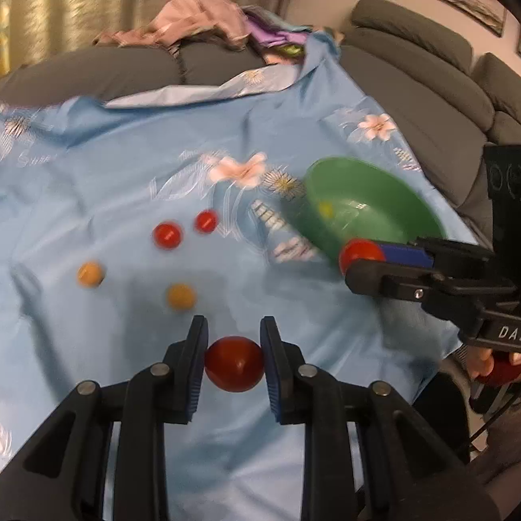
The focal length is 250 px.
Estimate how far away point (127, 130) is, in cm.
41.7
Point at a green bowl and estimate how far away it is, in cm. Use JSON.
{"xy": [350, 199], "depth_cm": 33.7}
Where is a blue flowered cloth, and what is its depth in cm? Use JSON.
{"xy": [43, 192], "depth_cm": 24.1}
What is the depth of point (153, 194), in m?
0.277
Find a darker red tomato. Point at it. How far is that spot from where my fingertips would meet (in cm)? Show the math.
Where the fingertips would meet: at (236, 326), depth ≈ 13.1 cm
Darker red tomato: at (168, 234), depth ≈ 24.6 cm
Forward = object depth - fingertip depth = 24.6 - 13.1 = 11.5 cm
Right of the fingertips ≈ -7.1 cm
Down from the fingertips ≈ -6.4 cm
Distance = √(forward² + right² + down²) = √(11.5² + (-7.1)² + (-6.4)²) = 15.0 cm
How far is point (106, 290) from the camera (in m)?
0.220
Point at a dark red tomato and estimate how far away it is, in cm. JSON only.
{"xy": [235, 368], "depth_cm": 9.7}
